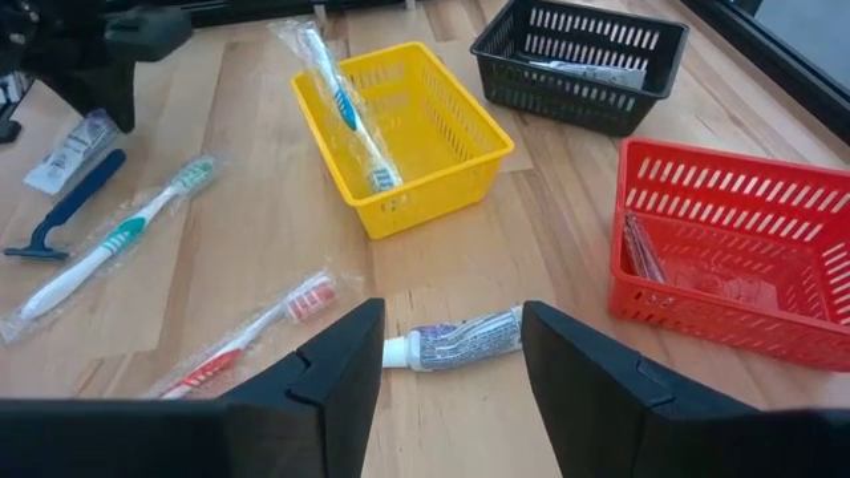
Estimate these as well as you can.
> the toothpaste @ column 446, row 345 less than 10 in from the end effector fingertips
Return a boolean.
true
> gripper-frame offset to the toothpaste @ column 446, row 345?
right: 0.1 in; down: 3.2 in; forward: 4.2 in
